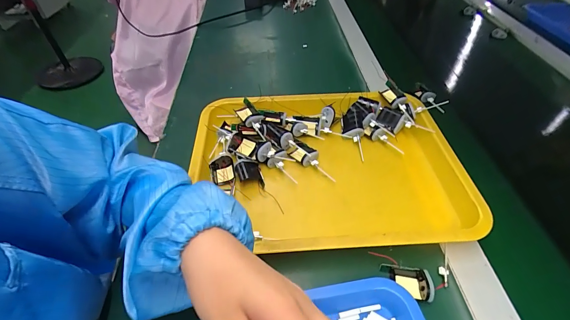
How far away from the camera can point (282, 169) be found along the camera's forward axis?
1.482ft

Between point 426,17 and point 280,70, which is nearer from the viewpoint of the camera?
point 280,70

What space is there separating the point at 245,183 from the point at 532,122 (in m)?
1.160

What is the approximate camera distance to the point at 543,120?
1074 millimetres

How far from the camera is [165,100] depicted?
107.6 centimetres

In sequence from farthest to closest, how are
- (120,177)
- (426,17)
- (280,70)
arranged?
(426,17) > (280,70) > (120,177)

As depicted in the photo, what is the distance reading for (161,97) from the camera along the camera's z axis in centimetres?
108.8

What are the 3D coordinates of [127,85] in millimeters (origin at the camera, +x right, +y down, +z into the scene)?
(-639, -304, 1205)

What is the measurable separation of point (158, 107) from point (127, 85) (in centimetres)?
22.3

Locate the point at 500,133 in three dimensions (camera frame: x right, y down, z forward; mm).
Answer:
(826, -101, 1140)

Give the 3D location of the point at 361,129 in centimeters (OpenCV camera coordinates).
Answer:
(12.8, -5.1, 49.5)

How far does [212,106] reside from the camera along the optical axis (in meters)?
0.518

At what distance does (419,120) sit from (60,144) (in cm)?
49.8

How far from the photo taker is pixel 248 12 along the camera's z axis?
91.6 centimetres

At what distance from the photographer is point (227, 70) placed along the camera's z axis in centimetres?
70.3

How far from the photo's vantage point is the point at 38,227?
0.747 feet

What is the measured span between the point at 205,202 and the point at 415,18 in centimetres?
143.4

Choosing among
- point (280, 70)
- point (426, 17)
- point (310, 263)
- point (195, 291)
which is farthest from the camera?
point (426, 17)

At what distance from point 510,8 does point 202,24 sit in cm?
100.0

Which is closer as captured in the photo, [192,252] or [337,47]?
[192,252]

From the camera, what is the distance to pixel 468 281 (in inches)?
13.50

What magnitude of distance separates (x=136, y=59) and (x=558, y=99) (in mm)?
1476

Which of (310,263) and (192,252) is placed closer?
(192,252)
